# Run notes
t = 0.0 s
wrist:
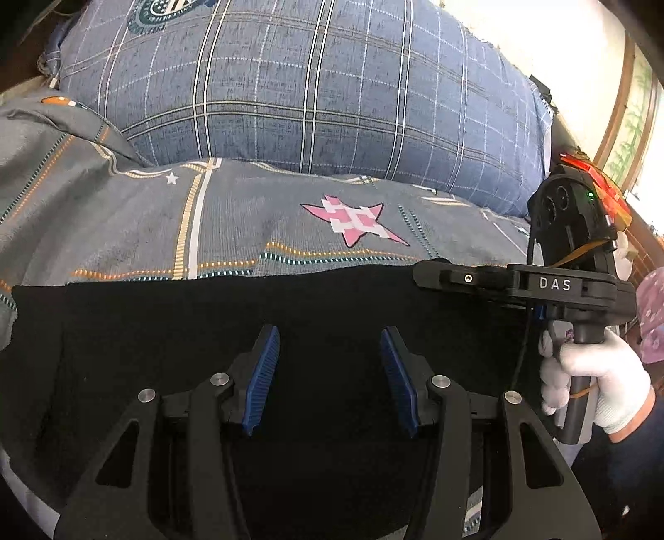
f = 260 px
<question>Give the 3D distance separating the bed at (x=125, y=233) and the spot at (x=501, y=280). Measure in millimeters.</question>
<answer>280</answer>
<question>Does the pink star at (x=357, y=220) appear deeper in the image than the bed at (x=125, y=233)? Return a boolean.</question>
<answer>True</answer>
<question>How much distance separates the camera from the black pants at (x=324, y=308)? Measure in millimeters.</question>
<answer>146</answer>
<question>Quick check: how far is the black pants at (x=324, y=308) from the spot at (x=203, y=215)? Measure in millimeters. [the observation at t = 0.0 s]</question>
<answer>143</answer>
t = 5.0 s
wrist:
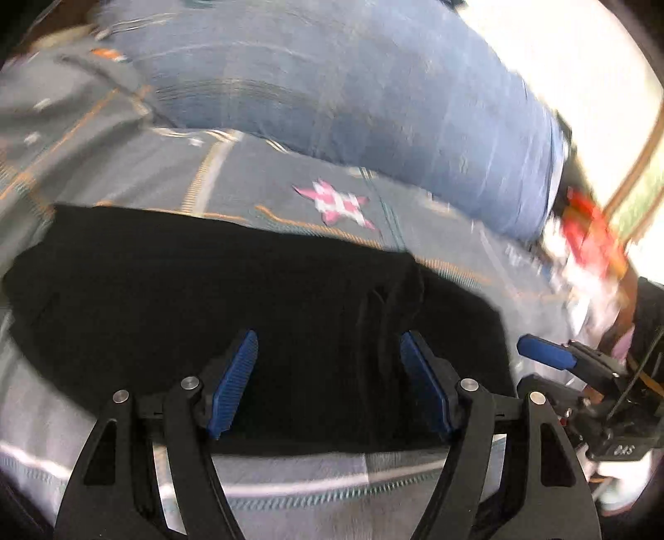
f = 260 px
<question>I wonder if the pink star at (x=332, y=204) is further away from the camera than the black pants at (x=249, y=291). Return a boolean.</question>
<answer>True</answer>
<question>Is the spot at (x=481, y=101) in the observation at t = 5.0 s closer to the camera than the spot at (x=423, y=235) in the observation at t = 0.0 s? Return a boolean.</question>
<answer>False</answer>
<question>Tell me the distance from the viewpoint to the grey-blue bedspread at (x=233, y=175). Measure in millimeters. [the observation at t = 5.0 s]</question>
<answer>256</answer>
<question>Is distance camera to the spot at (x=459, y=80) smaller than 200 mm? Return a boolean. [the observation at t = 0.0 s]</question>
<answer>False</answer>
